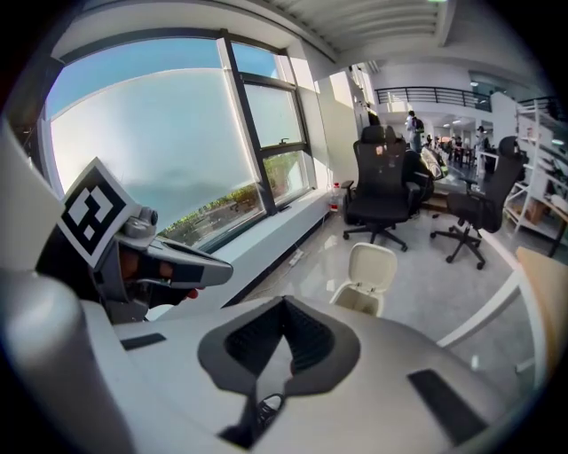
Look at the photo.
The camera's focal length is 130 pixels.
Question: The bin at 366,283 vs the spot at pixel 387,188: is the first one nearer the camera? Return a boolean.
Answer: true

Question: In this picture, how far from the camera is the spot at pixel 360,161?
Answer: about 114.4cm

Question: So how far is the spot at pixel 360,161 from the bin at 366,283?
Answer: about 118.0cm

